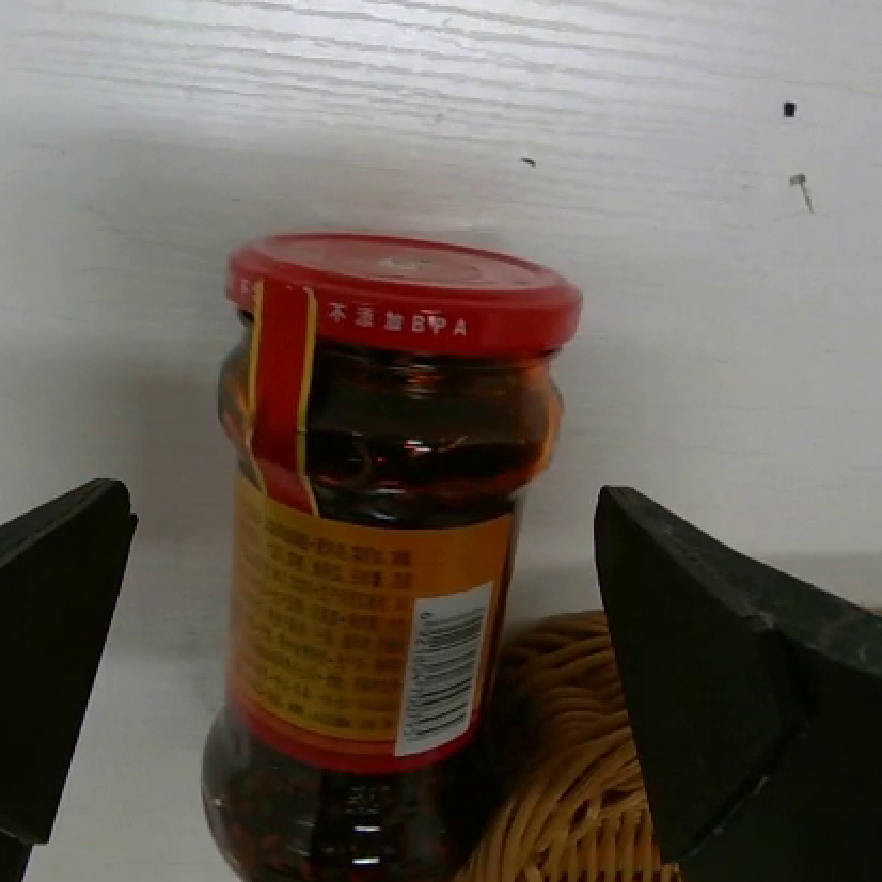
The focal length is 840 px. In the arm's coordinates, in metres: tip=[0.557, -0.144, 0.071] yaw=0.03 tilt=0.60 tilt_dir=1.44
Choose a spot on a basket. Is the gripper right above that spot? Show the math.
Basket: at (564, 829)
Where the gripper would land: (357, 503)
Offset right in the picture: about 0.041 m
Offset up in the picture: about -0.069 m
Picture right, in the arm's axes = (cos(yaw), sin(yaw)) = (cos(0.03), sin(0.03)) = (1.000, 0.030)
Picture up, in the arm's axes = (-sin(yaw), cos(yaw)) = (-0.030, 1.000)
Move = offset right * picture right + offset up * picture up = 0.041 * (1.000, 0.030) + (-0.069) * (-0.030, 1.000) = (0.043, -0.068) m
Target = tip + move = (0.557, -0.144) + (0.043, -0.068) = (0.600, -0.212) m
Length of the move = sqrt(0.043^2 + (-0.068)^2) = 0.080 m
Lined up (within 0.02 m)? 0.080 >= 0.02, so no
